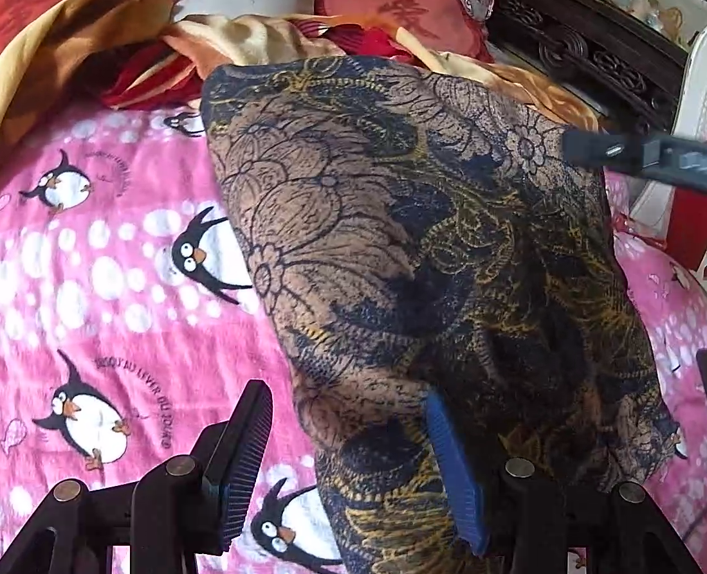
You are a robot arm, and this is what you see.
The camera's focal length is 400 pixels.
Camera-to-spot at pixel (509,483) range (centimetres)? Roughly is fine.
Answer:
7 centimeters, roughly.
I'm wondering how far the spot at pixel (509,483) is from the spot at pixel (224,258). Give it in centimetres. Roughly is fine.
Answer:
It comes to 16 centimeters.
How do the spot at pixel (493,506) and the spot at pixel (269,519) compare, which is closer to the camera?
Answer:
That's the spot at pixel (493,506).
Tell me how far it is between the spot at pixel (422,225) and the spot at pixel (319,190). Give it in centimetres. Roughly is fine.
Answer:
5 centimeters
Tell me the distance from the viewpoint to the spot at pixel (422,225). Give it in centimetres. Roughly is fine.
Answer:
Its depth is about 16 centimeters.
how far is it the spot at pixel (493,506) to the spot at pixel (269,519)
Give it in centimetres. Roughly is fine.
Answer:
~12 centimeters
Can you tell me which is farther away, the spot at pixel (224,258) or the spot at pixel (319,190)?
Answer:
That's the spot at pixel (224,258).
